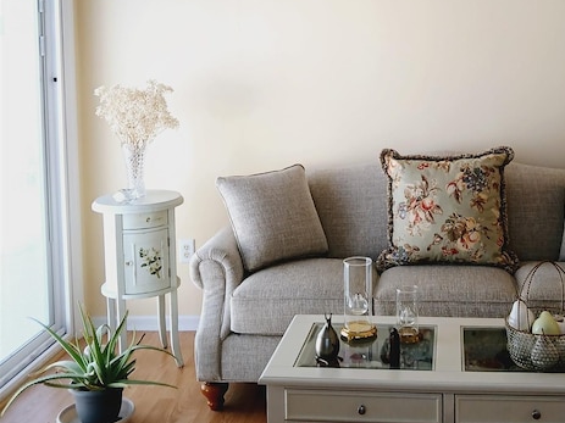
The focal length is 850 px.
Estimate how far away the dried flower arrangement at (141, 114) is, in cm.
368.9
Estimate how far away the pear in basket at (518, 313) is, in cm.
260.7
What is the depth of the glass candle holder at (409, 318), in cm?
279.5
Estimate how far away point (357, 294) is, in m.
2.762
